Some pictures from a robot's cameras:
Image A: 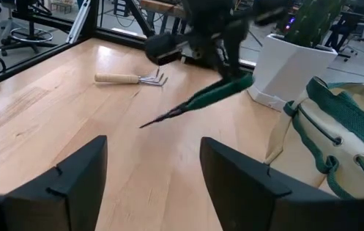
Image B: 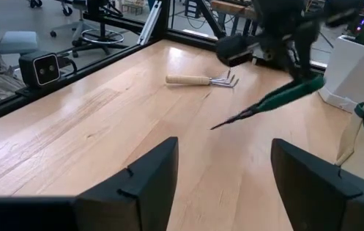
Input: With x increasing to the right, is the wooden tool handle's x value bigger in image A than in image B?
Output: no
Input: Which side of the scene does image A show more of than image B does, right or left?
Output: right
